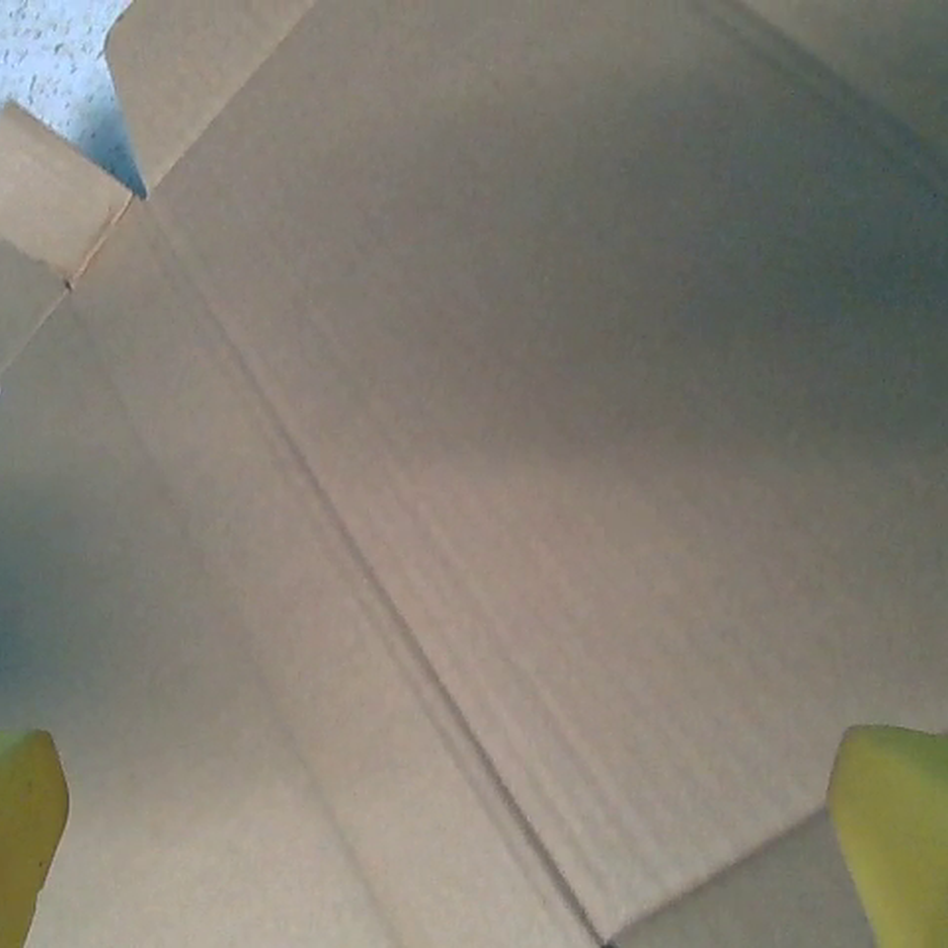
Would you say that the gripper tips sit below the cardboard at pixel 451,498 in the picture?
yes
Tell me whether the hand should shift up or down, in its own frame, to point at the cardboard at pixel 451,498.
down
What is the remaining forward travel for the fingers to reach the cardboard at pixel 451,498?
roughly 11.5 centimeters
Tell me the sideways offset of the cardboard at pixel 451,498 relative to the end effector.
right 0.3 centimeters
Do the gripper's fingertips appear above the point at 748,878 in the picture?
yes
